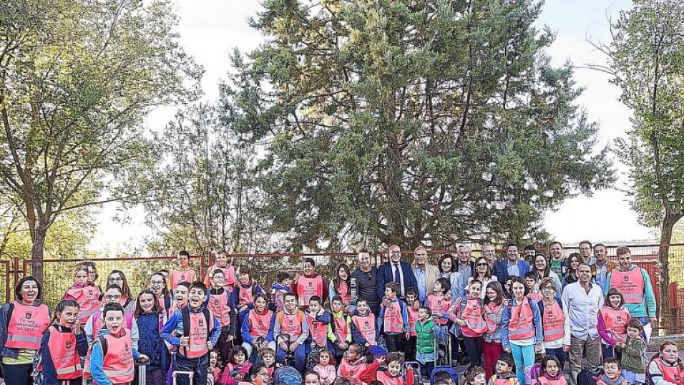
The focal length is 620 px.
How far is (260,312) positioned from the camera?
26.9 feet

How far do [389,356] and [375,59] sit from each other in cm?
902

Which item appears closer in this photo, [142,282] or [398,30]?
[142,282]

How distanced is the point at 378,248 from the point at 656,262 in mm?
6108

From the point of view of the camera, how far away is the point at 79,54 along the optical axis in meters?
16.0

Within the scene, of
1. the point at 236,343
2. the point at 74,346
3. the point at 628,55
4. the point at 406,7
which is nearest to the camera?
the point at 74,346

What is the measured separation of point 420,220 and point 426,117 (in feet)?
9.64

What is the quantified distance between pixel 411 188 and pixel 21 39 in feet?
33.6

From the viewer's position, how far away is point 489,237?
51.9ft

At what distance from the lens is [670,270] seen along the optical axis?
42.1 ft

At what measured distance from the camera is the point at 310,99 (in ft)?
55.8

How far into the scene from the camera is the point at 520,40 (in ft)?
53.0

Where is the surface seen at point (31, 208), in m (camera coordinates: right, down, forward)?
(-8.86, 0.46, 17.40)

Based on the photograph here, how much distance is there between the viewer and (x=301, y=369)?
805 cm

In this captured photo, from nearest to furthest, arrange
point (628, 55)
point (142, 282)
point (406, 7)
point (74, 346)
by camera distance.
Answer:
point (74, 346) < point (142, 282) < point (406, 7) < point (628, 55)

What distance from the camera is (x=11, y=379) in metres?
6.00

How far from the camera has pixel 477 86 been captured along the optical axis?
15915 millimetres

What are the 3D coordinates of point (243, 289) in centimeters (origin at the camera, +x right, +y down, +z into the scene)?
(-141, 139, 883)

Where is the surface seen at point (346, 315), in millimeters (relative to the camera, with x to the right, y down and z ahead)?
(62, 1674, 8426)

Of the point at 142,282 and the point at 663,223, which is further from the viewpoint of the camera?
the point at 663,223

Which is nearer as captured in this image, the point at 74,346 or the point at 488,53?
the point at 74,346

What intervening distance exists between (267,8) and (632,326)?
495 inches

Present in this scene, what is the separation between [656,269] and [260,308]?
30.0ft
